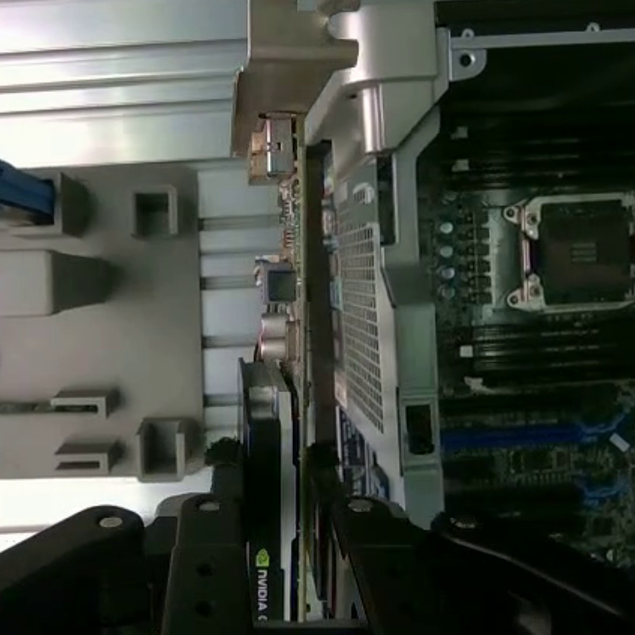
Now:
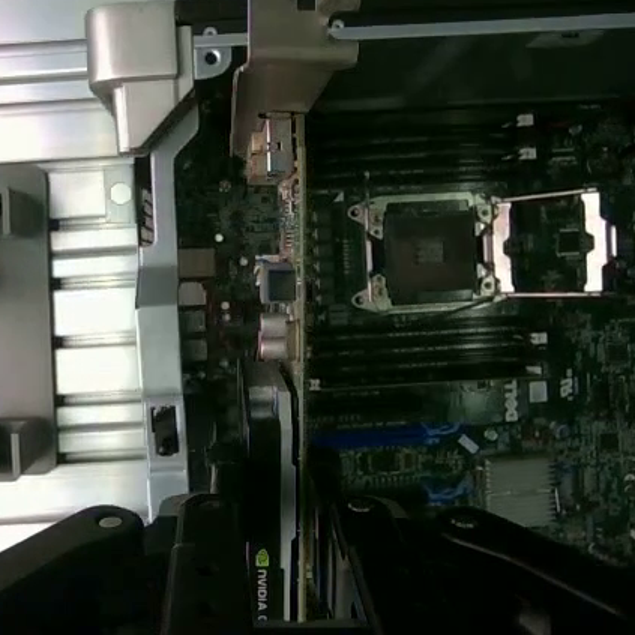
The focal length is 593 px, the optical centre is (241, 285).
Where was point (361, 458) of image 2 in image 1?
[513, 456]
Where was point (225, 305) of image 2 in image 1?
hidden
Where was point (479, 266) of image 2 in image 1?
[633, 266]
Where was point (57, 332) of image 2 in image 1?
[206, 332]
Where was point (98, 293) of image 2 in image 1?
[243, 293]
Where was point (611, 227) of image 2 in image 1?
out of view
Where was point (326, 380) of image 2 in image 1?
[483, 379]
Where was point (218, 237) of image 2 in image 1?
hidden
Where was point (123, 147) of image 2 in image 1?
[373, 148]
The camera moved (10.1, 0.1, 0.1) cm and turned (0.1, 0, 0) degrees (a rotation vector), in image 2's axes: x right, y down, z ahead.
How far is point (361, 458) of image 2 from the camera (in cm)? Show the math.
Match in image 1: (513, 456)
Lens distortion: small
Corrected for the turn = (513, 456) rotated by (-0.1, 0, 0) degrees = (513, 457)
Shift in x = 513 − 361 = 152 px
Pixels from centre = 513 − 241 = 272 px
Depth = (focal length × move right − pixels from centre × move ahead) / shift = (593 × 10.1 − 272 × 0.1) / 152 = (5989.3 − 27.2) / 152 = 5962.1 / 152 = 39.2 cm
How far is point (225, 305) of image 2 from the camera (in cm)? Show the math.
Match in image 1: hidden, so can't triangulate
Estimated depth ≈ 36.9 cm
